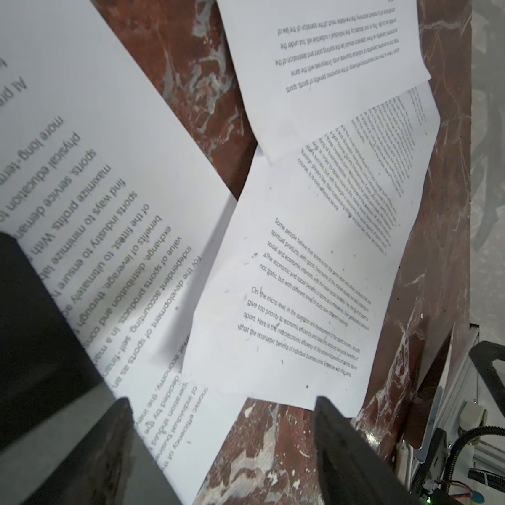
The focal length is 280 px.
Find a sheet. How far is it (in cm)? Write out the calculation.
Location: (295, 297)
Edges: (266, 399), (346, 122)
Apparent size = sqrt((346 - 266)^2 + (399 - 122)^2) = 288 px
Physical size ≈ 17.4 cm
Depth = focal length * physical size / apparent size = 280 * 17.4 / 288 = 16.9 cm
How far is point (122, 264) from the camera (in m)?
0.107
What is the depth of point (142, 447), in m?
0.118
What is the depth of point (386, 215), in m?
0.241
